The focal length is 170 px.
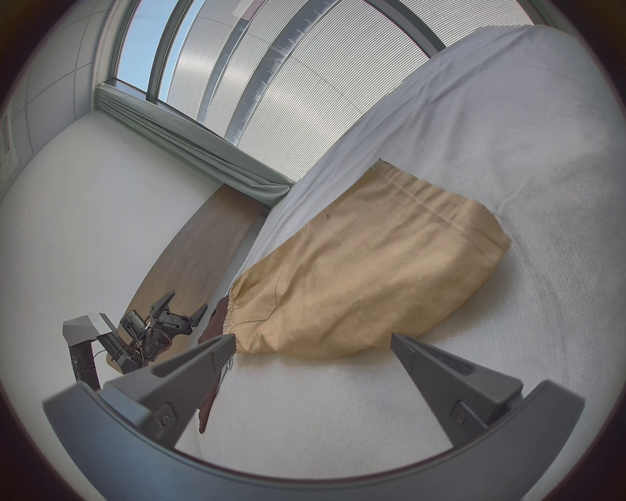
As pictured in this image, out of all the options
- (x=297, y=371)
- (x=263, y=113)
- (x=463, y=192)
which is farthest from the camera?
(x=263, y=113)

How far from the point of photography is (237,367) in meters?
0.301

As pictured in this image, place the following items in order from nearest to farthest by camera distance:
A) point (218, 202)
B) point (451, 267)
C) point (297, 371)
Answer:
point (451, 267) < point (297, 371) < point (218, 202)

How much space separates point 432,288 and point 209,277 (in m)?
1.090

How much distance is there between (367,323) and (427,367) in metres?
0.054

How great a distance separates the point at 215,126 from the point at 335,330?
1.569 metres

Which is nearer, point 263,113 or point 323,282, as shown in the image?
point 323,282

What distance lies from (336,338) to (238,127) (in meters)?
1.438

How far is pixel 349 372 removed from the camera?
0.117m

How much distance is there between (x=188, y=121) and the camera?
86.5cm

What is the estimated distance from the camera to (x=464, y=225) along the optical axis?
0.075 meters

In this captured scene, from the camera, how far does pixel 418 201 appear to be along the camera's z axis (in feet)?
0.449

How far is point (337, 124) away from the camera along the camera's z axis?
0.932 metres

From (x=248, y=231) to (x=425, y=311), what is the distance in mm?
1262

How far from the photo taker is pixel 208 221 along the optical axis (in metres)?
1.055

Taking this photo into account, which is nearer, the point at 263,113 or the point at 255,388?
the point at 255,388

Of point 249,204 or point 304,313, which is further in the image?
point 249,204

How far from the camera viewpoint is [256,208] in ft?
4.347

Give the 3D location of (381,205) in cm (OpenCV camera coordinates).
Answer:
(8.4, -5.5, 19.1)

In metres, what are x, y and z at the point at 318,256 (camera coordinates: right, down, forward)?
(0.010, 0.007, 0.253)

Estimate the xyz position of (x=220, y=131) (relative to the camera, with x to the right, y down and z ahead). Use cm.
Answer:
(-71.7, -93.0, 104.7)

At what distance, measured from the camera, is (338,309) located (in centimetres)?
13.1

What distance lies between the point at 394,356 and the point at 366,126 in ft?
2.261
